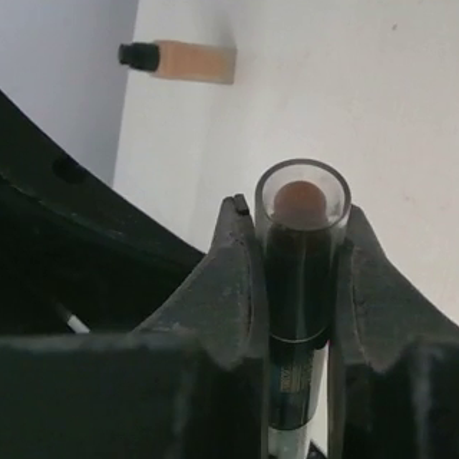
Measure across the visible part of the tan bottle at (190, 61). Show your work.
Real size ≈ 9.8 cm
Edges: (118, 53), (234, 67)
Size in the image = √((234 - 118)² + (67 - 53)²) = 117 px
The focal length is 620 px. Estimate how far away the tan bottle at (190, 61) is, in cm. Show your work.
Depth = focal length · real size / size in the image = 620 · 9.8 / 117 = 51.9 cm
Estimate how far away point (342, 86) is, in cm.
43.2
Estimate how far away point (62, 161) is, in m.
0.162
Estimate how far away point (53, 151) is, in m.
0.161
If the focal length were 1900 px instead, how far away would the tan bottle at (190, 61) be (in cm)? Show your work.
Depth = focal length · real size / size in the image = 1900 · 9.8 / 117 = 159.1 cm
